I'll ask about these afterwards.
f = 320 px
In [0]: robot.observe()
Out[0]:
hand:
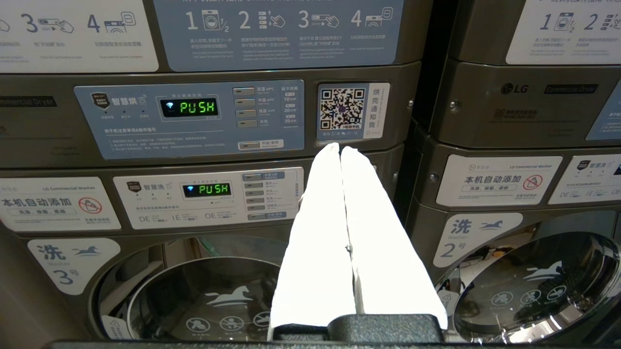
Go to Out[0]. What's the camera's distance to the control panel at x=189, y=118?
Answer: 41.8 cm
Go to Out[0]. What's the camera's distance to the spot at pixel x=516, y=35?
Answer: 40.9 cm
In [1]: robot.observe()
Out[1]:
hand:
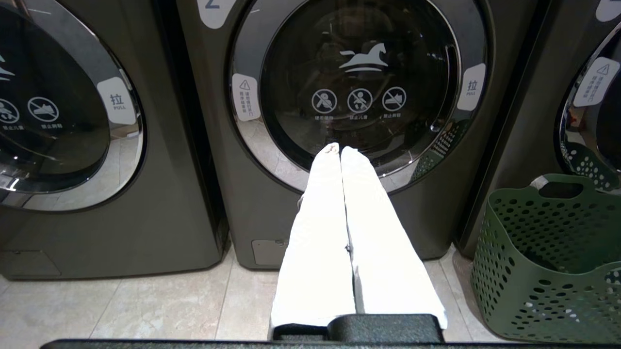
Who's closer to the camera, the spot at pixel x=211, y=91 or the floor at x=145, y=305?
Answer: the spot at pixel x=211, y=91
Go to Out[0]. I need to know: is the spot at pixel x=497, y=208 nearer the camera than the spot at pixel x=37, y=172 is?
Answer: no
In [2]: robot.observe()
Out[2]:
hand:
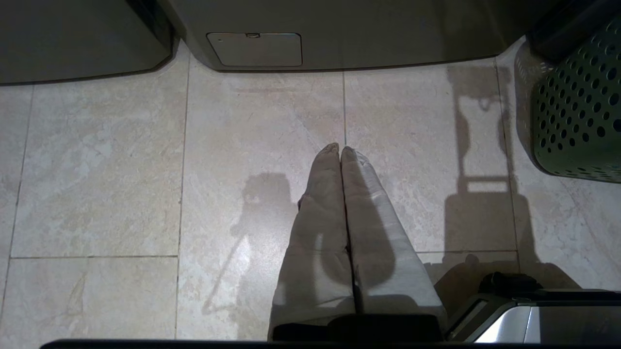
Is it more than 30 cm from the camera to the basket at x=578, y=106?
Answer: yes
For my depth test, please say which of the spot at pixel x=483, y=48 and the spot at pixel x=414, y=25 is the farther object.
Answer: the spot at pixel x=483, y=48
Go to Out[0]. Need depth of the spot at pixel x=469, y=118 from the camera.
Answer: 48.2 cm
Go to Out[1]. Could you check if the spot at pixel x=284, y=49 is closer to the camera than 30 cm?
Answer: no
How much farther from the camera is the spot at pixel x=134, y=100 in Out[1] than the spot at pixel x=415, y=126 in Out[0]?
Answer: 8.8 cm
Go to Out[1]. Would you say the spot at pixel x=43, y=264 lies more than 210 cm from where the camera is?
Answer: no
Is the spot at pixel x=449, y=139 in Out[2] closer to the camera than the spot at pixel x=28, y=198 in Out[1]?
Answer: yes
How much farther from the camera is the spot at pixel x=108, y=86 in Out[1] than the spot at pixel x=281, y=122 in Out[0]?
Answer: 18.8 cm
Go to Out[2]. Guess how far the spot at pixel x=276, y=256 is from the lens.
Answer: 62.2 cm
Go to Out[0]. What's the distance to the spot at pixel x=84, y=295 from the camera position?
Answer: 62.5 cm
